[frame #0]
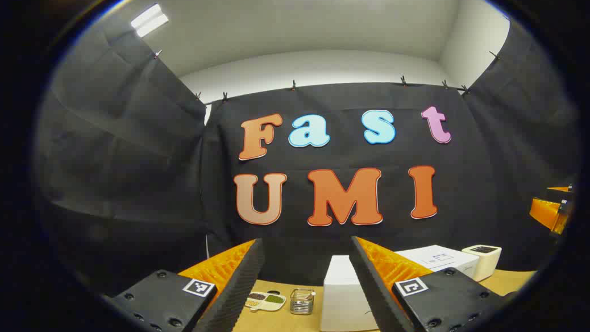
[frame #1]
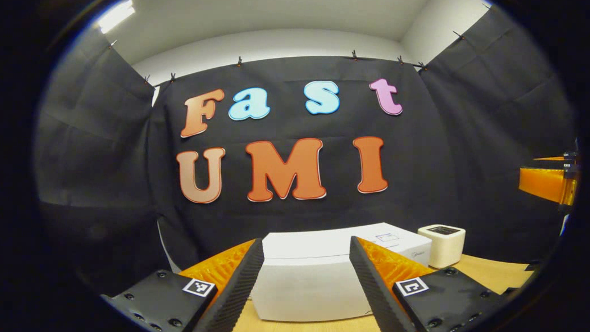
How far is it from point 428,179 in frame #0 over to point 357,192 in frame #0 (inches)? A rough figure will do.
15 inches.
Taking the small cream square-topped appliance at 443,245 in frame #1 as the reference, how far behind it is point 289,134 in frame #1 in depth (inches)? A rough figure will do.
18 inches.
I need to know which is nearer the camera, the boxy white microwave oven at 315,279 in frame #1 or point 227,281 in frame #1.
Point 227,281 in frame #1.
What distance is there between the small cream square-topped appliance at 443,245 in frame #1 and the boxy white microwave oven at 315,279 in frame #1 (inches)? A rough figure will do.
19 inches.
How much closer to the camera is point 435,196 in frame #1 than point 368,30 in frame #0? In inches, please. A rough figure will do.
30 inches.
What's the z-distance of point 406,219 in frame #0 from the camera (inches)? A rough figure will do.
28 inches.
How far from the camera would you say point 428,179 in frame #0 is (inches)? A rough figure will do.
28 inches.
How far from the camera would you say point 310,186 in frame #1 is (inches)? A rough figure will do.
32 inches.
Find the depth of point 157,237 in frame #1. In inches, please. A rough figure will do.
31 inches.
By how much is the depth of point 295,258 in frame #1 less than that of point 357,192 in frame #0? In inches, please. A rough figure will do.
19 inches.
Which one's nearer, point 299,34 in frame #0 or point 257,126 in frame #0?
Point 257,126 in frame #0.
